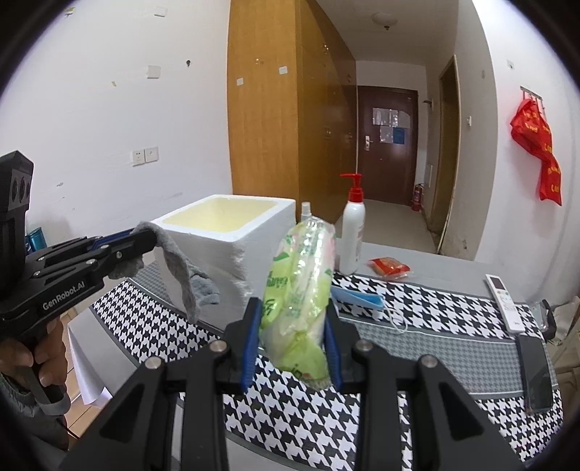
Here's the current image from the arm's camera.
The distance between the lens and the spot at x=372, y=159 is 3.38 metres.
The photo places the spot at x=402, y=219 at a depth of 2.88 metres.
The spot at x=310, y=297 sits 0.10 metres from the camera.
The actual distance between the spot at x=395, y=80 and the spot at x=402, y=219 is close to 2.36 metres.
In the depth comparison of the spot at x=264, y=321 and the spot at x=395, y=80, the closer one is the spot at x=264, y=321.
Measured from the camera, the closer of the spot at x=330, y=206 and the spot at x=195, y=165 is the spot at x=195, y=165.
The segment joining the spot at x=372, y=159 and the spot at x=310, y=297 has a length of 3.86 metres.
